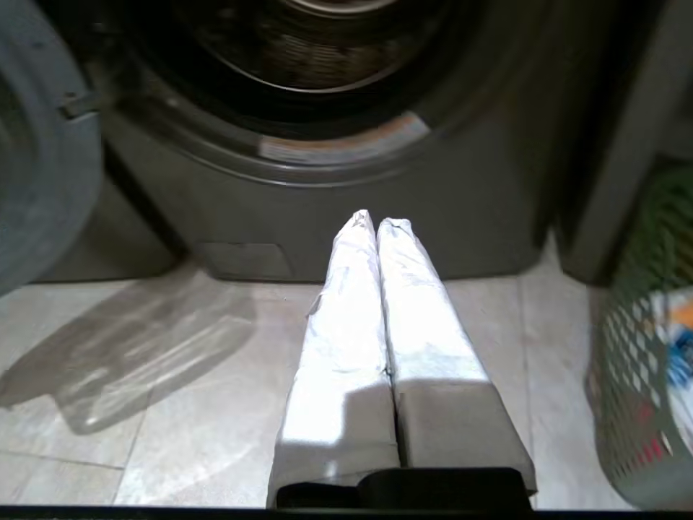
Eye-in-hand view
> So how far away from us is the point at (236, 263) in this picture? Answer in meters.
0.91 meters
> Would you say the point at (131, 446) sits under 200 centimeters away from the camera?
yes
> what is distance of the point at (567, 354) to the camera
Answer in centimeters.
79 centimeters
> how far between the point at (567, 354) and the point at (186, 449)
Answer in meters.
0.67 meters
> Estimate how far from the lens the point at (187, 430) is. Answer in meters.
0.82 meters
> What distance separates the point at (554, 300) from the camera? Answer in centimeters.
85 centimeters
